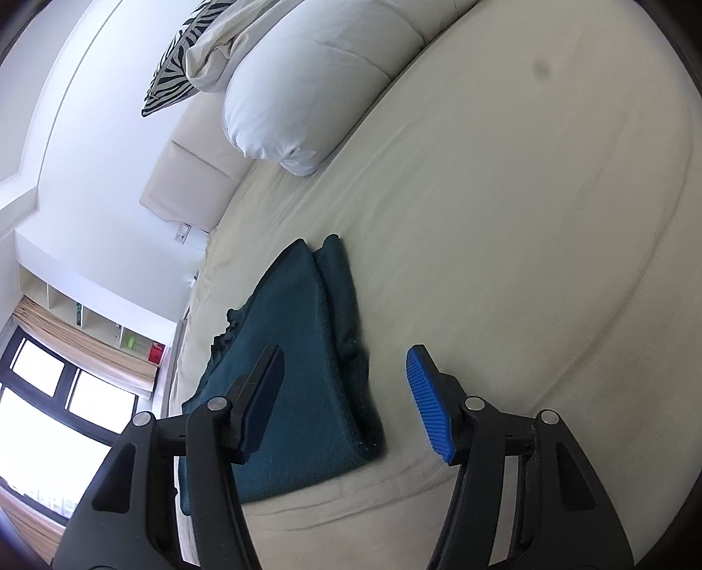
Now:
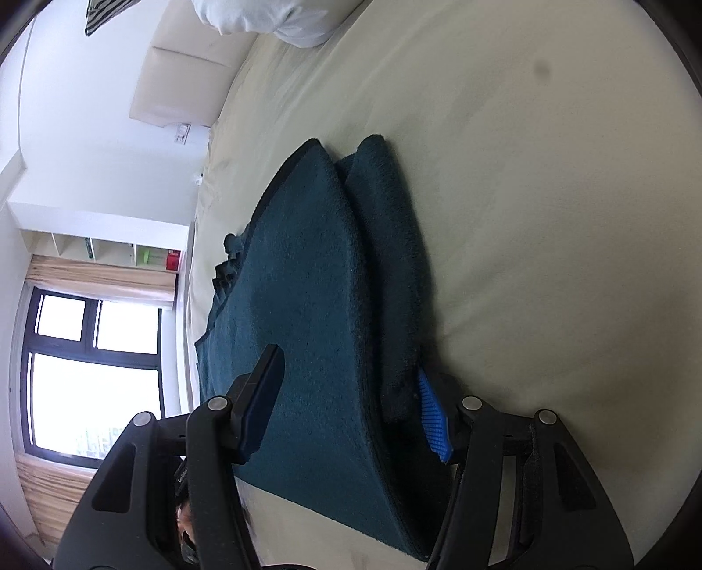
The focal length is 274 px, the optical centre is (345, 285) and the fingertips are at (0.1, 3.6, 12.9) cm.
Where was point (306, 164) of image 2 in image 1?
[294, 252]
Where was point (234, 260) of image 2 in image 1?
[233, 328]
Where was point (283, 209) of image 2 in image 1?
[276, 286]
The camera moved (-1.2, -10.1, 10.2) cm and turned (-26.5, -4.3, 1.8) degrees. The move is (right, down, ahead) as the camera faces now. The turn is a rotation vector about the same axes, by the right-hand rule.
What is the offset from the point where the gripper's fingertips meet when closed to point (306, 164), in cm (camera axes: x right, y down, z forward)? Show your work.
In image 1: (294, 252)
Lens distortion: too large to triangulate
Estimated depth ≈ 19.3 cm
Right of the camera ≈ -3.0 cm
Down from the camera ≈ -9.3 cm
From the fingertips = (right, down, depth) − fingertips = (-3.0, -9.3, 19.3) − (0.1, 3.6, 12.9) = (-3.1, -12.9, 6.4) cm
Between the fingers? no
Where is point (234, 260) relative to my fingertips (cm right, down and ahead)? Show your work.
In image 1: (233, 328)
Lens distortion: too large to triangulate
Estimated depth ≈ 33.5 cm
Right of the camera ≈ -14.4 cm
Down from the camera ≈ -3.3 cm
From the fingertips = (right, down, depth) − fingertips = (-14.4, -3.3, 33.5) − (0.1, 3.6, 12.9) = (-14.5, -6.9, 20.6) cm
Between the fingers? no
